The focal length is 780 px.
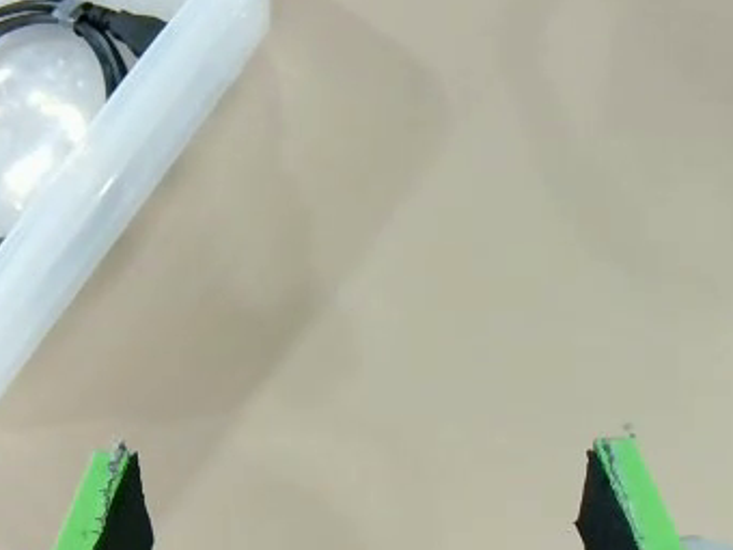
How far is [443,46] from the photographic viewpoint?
1.343 ft

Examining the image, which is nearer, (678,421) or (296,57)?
(678,421)

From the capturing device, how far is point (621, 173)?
39.4 centimetres

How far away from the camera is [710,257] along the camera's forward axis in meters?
0.385

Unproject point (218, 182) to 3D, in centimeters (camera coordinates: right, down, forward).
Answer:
(-7.7, -4.9, 40.2)

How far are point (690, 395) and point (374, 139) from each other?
21.1 cm

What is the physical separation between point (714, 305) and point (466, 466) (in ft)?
0.509

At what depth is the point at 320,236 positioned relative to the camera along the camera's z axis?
39.6cm

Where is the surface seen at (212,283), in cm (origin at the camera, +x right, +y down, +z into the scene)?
(-7.9, 0.4, 39.4)

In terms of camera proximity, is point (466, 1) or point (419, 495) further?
point (466, 1)

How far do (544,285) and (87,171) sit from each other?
22.5 cm

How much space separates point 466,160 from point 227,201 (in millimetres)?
125

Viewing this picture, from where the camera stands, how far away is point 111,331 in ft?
1.286

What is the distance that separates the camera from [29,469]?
38.2 centimetres

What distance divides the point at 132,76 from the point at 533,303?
0.720 feet

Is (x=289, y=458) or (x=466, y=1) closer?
(x=289, y=458)

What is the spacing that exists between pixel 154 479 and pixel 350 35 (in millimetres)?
257

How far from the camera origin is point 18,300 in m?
0.314

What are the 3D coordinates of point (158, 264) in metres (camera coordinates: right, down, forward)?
(-0.108, -0.006, 0.397)

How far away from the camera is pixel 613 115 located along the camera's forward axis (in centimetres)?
40.0

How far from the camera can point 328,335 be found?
1.271 ft
